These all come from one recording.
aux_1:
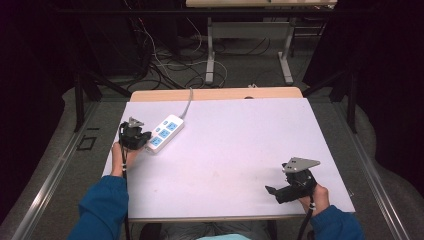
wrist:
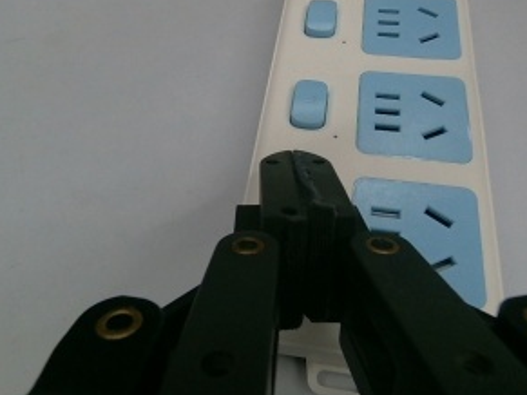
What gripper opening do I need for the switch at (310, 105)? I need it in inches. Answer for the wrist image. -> 0.4 inches.
